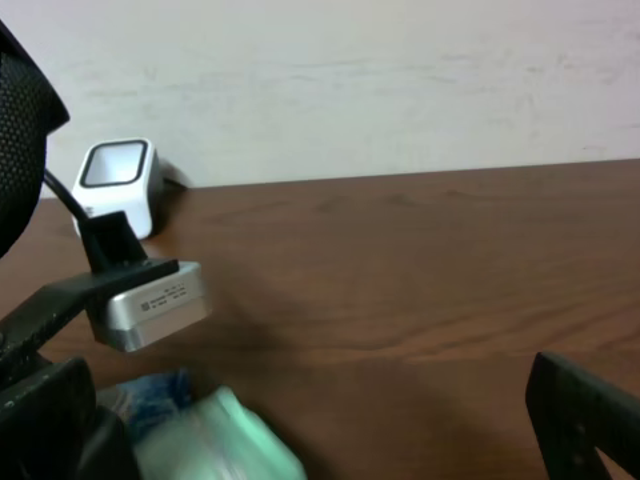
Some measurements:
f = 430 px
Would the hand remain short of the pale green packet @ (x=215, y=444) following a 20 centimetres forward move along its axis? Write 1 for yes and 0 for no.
0
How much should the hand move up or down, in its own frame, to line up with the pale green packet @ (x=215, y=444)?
13.5 centimetres down
